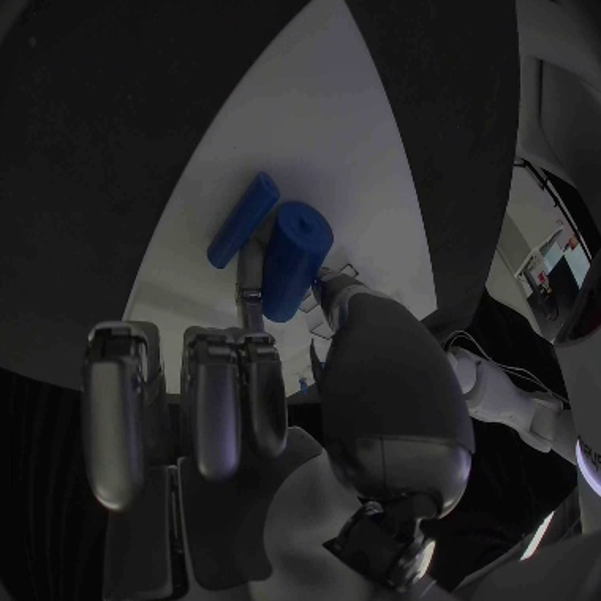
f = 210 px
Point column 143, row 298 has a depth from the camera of 12.9 cm.
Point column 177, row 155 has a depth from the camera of 8.1 cm.
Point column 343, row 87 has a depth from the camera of 7.9 cm.
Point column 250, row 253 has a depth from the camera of 11.9 cm.
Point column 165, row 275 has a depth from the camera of 12.4 cm.
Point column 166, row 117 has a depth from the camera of 6.8 cm.
